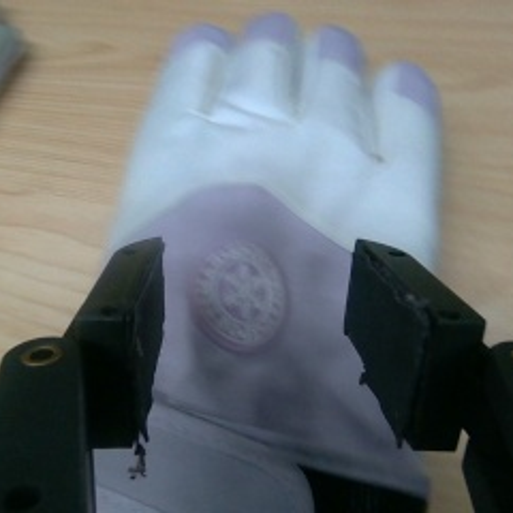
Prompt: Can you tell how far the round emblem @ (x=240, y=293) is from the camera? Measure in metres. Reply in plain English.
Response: It's roughly 0.135 m from the lens.

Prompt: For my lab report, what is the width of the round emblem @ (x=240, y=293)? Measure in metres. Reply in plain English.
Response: Roughly 0.026 m.

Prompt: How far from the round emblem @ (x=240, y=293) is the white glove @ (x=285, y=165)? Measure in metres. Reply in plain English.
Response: Somewhere around 0.052 m.

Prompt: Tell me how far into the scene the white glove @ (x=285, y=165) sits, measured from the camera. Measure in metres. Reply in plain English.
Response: Around 0.160 m.

